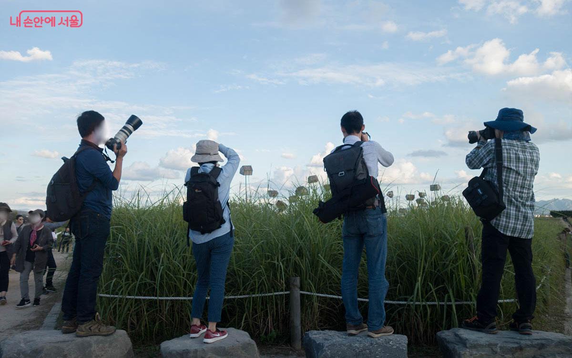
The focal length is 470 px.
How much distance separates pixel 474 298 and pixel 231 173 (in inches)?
124

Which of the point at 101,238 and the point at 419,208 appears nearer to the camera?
the point at 101,238

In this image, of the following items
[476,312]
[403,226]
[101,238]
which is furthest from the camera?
[403,226]

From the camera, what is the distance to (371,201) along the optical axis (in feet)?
13.8

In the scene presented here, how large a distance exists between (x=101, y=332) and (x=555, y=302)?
6431mm

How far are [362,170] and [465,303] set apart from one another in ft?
7.74

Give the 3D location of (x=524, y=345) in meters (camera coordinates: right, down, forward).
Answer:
(2.32, 1.63, 4.62)

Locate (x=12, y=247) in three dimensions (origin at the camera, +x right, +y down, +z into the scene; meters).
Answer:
(-5.30, 1.33, 9.20)

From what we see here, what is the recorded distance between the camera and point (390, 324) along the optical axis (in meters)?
5.69

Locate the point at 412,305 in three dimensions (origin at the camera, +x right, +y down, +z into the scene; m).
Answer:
(1.45, 1.45, 5.42)

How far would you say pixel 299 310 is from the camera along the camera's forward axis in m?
5.23

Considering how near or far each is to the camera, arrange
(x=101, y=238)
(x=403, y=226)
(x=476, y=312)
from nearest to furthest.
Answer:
1. (x=101, y=238)
2. (x=476, y=312)
3. (x=403, y=226)

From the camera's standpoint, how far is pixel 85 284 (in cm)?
439

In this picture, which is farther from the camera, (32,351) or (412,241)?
(412,241)

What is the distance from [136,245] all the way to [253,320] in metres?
1.64

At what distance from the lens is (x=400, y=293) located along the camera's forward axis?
568 centimetres

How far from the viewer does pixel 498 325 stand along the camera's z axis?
218 inches

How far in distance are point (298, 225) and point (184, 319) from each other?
5.79 ft

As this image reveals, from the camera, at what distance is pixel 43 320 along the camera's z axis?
7324 mm

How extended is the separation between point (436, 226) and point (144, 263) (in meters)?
3.56

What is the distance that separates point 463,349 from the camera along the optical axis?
4.57 metres

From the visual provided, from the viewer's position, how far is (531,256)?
4680 mm

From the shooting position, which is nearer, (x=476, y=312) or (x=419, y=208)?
(x=476, y=312)
